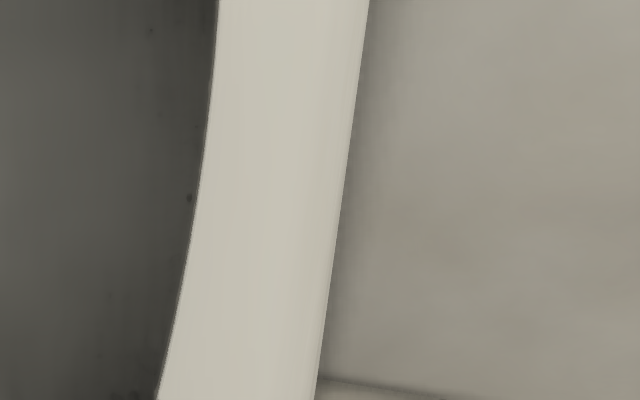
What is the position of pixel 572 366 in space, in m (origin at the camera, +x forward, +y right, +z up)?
(0.773, 0.343, -0.226)

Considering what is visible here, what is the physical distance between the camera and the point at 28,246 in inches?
4.75

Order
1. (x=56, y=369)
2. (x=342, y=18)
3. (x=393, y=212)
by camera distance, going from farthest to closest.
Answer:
(x=393, y=212) > (x=56, y=369) > (x=342, y=18)

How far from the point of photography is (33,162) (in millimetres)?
118

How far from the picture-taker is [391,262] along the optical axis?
656 millimetres

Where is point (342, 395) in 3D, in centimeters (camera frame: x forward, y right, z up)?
(90.1, 3.6, -30.9)

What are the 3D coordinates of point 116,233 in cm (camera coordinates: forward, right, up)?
(16.7, -5.9, -1.0)

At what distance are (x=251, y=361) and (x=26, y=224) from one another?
96 millimetres

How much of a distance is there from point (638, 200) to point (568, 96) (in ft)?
0.483

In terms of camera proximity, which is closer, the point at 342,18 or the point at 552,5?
the point at 342,18

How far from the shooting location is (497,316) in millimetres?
708

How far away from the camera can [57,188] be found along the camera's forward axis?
12.9 cm

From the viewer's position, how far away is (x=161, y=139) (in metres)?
0.193

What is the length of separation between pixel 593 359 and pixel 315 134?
2.628ft

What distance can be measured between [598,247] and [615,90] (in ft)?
0.661

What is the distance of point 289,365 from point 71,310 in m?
0.081

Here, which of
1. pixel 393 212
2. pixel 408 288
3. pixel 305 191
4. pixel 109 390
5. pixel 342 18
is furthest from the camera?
pixel 408 288

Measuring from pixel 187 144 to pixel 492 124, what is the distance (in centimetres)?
33.4

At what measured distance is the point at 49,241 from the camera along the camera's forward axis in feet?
0.423

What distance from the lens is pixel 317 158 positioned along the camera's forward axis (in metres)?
0.083

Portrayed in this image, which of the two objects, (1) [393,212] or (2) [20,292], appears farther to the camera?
(1) [393,212]

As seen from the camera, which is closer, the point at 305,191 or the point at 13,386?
the point at 305,191

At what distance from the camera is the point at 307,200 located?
0.075 m
